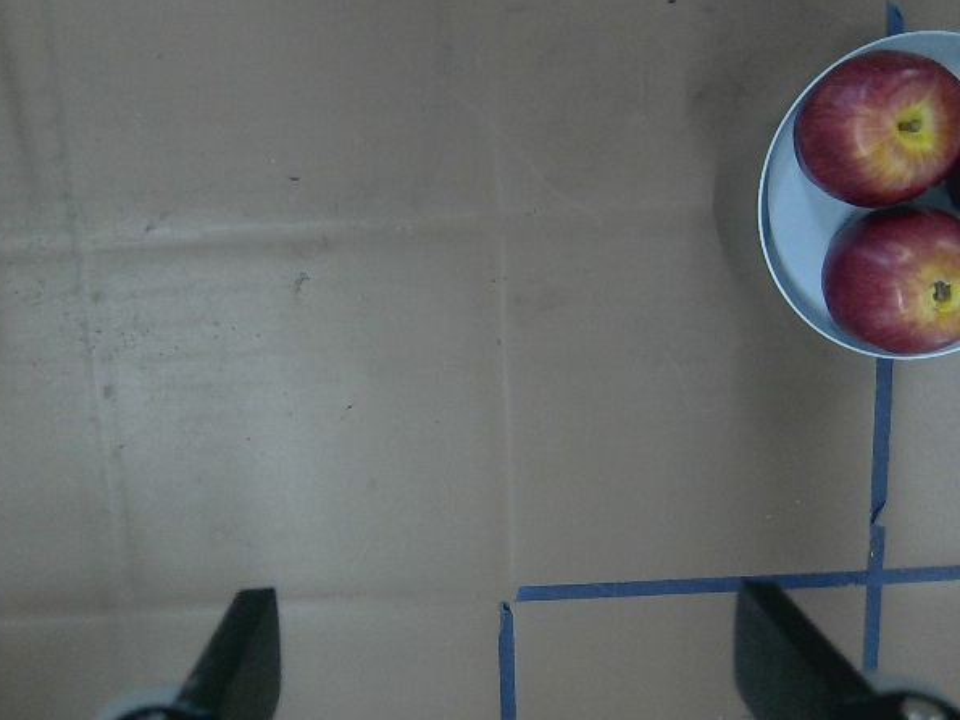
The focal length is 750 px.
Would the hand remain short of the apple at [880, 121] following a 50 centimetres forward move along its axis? nope
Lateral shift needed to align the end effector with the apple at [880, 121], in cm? right by 19.9 centimetres
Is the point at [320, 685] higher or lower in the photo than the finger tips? lower
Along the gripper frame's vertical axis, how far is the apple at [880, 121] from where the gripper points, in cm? up by 14.0 centimetres
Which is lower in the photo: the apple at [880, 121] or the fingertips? the fingertips
